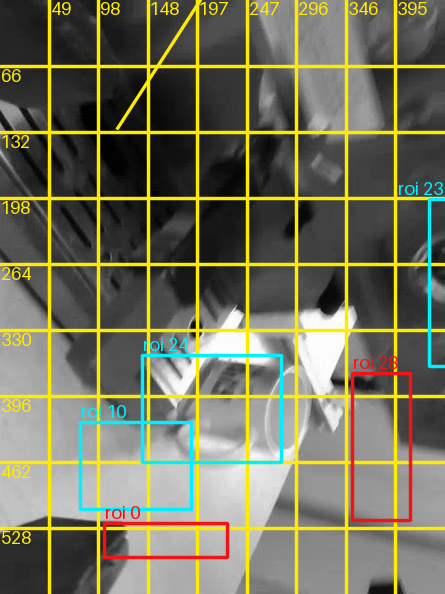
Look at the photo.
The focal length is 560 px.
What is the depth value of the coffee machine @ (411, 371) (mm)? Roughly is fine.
278 mm, roughly.
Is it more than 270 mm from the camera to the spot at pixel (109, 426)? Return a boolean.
True
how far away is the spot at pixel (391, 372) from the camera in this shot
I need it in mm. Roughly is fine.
Depth: 285 mm.
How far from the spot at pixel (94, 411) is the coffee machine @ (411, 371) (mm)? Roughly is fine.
About 262 mm.
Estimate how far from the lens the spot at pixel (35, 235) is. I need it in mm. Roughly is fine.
Estimated at 334 mm.
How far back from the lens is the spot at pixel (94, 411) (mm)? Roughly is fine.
449 mm.
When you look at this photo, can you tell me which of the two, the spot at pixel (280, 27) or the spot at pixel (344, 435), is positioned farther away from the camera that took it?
The spot at pixel (344, 435) is further.
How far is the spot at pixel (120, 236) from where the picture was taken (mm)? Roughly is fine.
382 mm, roughly.
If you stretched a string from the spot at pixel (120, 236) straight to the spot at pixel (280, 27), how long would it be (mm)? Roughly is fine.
Around 219 mm, point to point.
